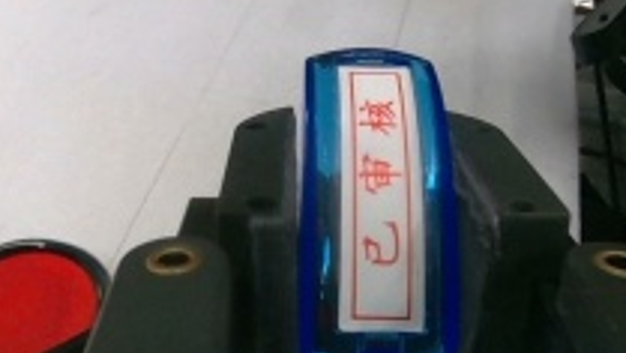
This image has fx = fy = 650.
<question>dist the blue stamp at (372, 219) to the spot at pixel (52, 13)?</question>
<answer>Roughly 13.8 in.</answer>
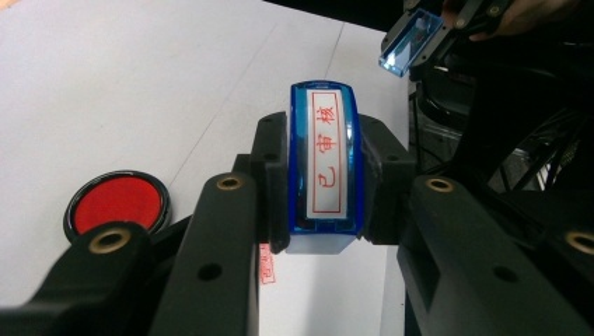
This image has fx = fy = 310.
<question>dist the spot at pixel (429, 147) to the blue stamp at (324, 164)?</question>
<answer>Roughly 48.2 in.</answer>
